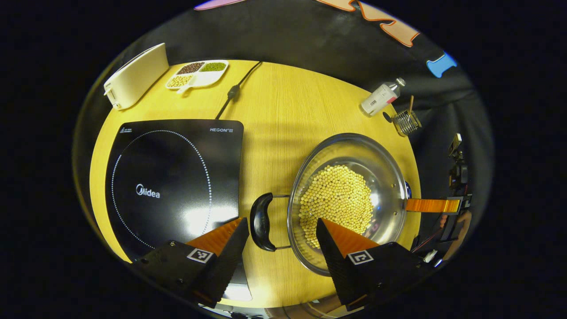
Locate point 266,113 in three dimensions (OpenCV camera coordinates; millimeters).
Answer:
(-35, -110, 268)

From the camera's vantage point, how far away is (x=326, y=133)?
289 millimetres

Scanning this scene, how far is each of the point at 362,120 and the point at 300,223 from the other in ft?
1.140

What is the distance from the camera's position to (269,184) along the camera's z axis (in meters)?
0.221

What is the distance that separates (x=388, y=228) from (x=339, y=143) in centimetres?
22.9

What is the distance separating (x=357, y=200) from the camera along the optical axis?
0.788 feet

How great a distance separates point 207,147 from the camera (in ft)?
0.573

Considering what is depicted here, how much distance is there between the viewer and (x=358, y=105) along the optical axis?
372 mm

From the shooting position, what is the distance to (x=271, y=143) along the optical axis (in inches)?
9.73

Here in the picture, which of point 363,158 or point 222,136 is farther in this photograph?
point 363,158

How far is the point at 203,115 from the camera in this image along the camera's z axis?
0.230m

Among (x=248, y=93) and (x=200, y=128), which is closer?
(x=200, y=128)

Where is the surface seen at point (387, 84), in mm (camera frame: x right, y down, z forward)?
(279, -234, 244)

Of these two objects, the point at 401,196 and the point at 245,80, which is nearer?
the point at 401,196

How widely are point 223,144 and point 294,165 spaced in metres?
0.125

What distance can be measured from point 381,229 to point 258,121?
0.354m

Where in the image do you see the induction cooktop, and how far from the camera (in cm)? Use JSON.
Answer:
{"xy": [173, 177], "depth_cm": 14.7}

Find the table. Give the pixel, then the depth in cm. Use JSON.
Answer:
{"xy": [274, 110], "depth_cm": 27.7}

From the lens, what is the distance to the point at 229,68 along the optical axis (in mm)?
296
